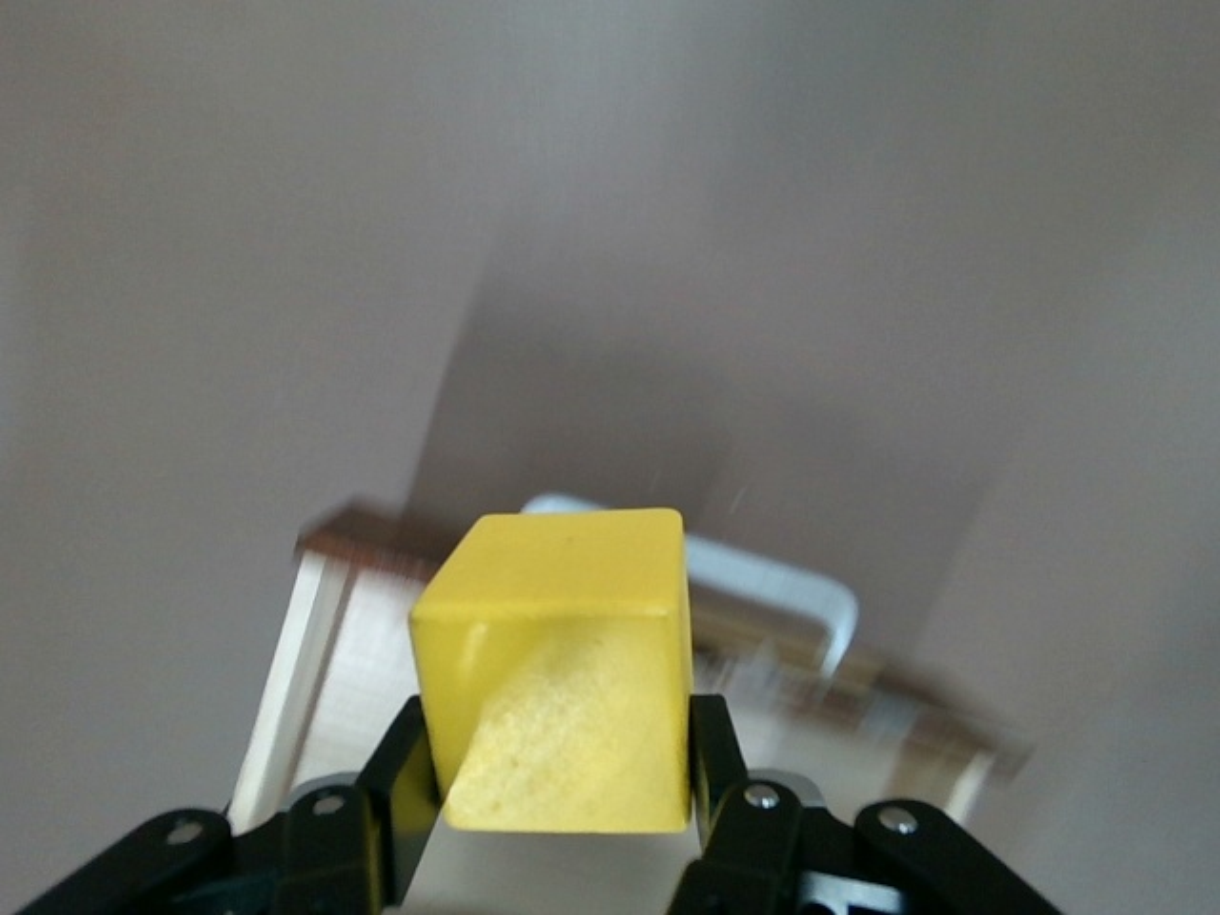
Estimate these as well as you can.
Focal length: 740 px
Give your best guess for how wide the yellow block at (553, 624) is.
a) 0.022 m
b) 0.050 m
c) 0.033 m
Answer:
b) 0.050 m
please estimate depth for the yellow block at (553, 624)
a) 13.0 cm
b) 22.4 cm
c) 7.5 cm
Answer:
a) 13.0 cm
